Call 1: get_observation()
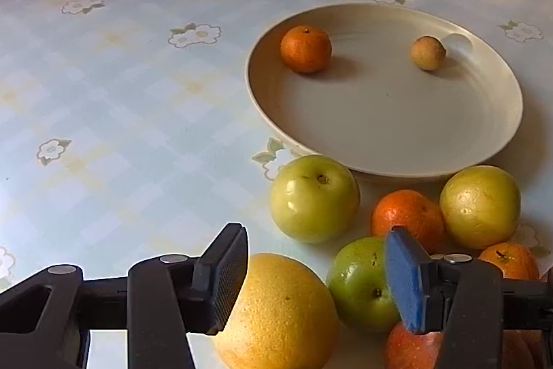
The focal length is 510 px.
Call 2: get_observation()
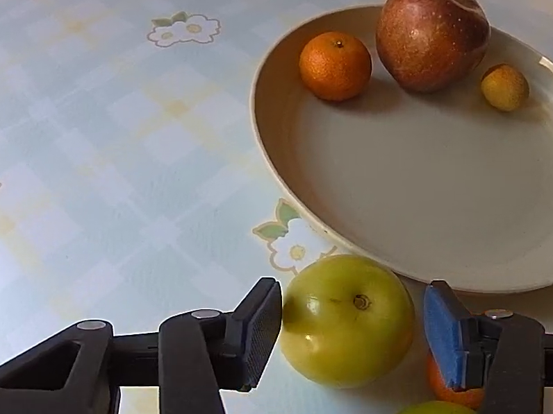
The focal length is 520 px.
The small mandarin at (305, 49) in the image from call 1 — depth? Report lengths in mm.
363 millimetres from the camera.
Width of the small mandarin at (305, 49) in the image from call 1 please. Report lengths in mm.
The small mandarin at (305, 49) in the image from call 1: about 39 millimetres.
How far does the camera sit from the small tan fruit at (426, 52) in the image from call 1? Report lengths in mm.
The camera is 381 millimetres from the small tan fruit at (426, 52) in the image from call 1.
